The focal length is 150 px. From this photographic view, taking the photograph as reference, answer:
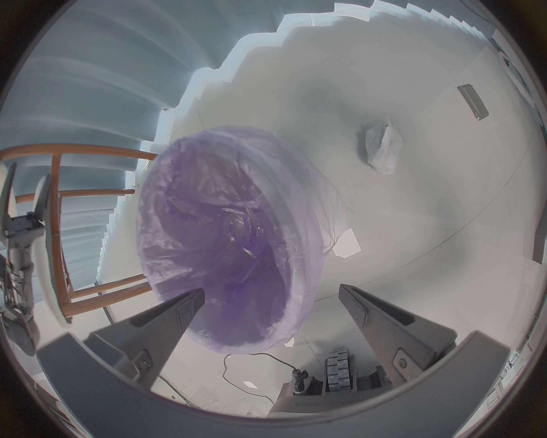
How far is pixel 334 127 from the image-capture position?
269mm

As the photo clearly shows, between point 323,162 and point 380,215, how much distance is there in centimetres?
15.9

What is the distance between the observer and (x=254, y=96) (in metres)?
0.318

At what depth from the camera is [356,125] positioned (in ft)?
0.828

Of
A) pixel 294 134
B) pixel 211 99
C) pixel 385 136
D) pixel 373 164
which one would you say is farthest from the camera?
pixel 211 99

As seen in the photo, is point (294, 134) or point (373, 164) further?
point (294, 134)

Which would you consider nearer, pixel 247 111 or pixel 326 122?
pixel 326 122

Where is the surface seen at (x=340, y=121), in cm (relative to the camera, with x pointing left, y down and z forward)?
(-14.1, -20.6, 26.3)

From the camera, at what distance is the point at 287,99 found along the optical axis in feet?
0.961

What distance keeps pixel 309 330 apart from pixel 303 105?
0.551m

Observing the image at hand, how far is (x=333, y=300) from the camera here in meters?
0.305

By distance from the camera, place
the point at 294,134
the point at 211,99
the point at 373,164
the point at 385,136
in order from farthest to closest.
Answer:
the point at 211,99
the point at 294,134
the point at 373,164
the point at 385,136

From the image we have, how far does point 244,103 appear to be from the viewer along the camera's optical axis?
1.085ft

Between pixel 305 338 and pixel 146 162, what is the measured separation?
0.890 meters

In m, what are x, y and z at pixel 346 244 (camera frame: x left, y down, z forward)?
(-0.152, 0.053, 0.287)

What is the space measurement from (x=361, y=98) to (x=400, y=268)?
0.378 meters

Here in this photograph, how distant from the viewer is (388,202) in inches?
9.84

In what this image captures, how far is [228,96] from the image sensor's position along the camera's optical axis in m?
0.343

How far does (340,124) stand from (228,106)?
303 millimetres

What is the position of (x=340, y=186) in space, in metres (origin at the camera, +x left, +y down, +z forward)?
(-0.137, -0.065, 0.283)

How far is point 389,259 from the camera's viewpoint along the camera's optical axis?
25.7cm

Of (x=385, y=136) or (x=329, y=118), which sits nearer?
(x=385, y=136)

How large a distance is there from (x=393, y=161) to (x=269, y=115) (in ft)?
0.965
